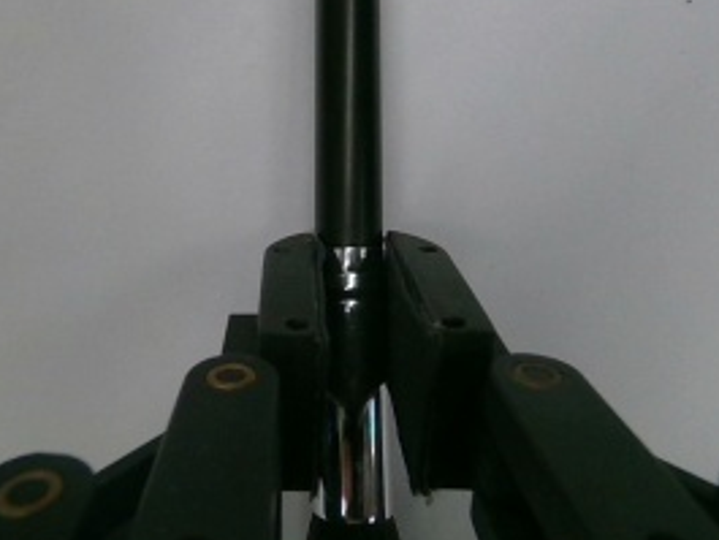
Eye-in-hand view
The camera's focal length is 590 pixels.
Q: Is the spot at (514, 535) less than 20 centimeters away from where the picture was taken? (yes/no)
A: Yes
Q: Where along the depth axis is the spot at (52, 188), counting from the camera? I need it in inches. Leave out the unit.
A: 4.3
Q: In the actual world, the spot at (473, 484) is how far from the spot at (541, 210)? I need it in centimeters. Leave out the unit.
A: 5.8
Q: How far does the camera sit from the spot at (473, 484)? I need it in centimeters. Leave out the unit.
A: 7.9
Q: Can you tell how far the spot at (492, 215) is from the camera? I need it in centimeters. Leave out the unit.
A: 11.6
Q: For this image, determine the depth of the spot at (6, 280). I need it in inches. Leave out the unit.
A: 4.2
